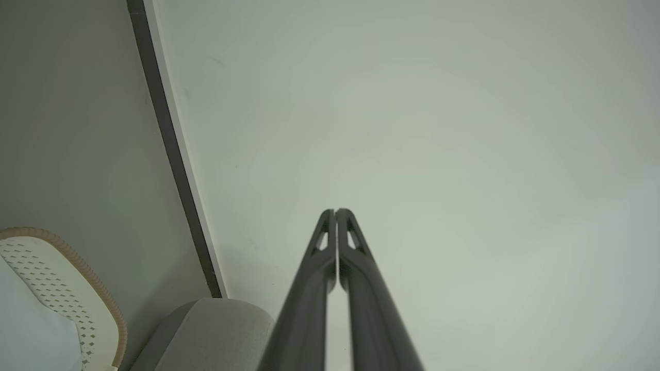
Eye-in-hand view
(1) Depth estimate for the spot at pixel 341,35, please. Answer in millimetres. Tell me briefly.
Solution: The camera sees the spot at pixel 341,35 at a depth of 573mm.
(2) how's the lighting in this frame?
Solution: It's fairly dim, with a slight greenish tint.
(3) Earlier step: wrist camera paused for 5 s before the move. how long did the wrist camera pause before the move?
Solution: 5 s
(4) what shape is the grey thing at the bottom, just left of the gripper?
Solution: It's a blocky form with a rounded corner.
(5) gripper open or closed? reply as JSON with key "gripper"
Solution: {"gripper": "closed"}
